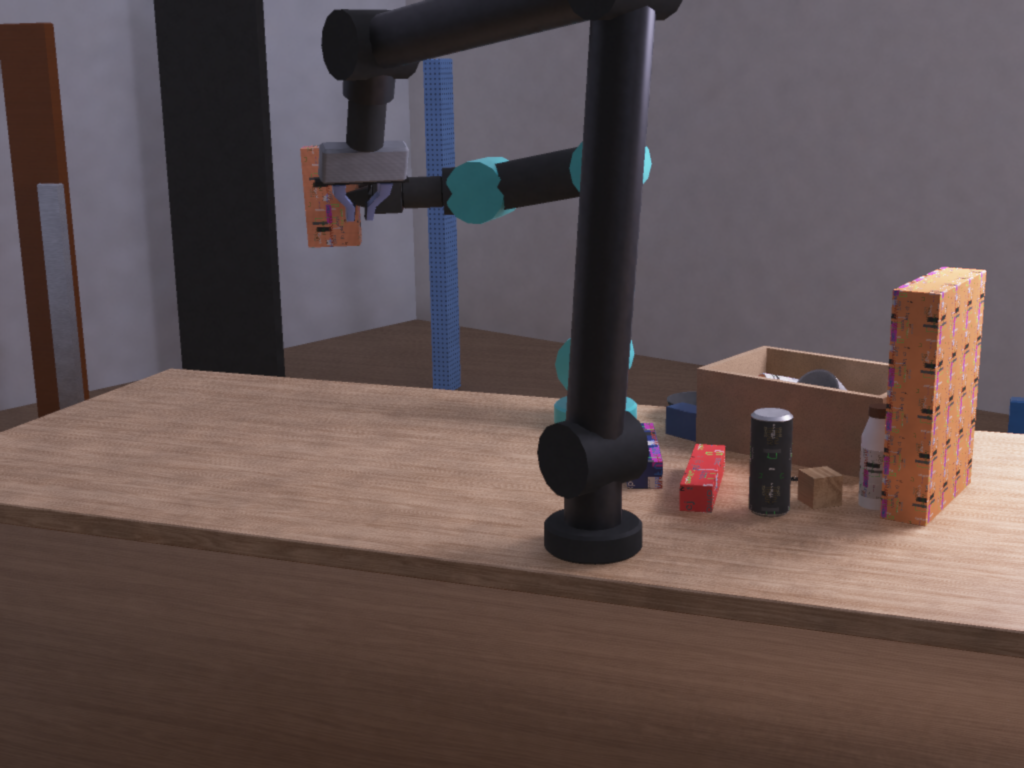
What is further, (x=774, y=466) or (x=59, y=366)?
(x=59, y=366)

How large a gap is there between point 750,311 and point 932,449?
11.127 feet

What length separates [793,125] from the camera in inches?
185.55

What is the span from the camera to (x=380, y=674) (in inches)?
102.54

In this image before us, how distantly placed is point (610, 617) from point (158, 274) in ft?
9.455

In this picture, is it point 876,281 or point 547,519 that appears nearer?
point 547,519

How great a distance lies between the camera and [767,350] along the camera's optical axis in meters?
2.116

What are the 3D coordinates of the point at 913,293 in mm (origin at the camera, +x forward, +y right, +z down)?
(1593, 489, -110)

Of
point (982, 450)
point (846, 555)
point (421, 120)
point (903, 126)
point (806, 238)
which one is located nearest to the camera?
point (846, 555)

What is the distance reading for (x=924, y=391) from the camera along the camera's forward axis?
1611 mm

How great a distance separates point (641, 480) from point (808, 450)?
10.40 inches

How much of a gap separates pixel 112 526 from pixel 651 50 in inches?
36.64

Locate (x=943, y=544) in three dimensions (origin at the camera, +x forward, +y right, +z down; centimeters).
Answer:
(158.6, 52.3, 19.5)

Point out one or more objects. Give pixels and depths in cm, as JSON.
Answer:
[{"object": "box", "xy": [681, 421], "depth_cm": 203.9}]

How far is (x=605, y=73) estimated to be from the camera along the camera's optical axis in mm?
1398

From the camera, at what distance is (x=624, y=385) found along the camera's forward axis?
1.520 m

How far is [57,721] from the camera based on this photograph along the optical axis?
2.438m

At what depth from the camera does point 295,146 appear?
5.489 m
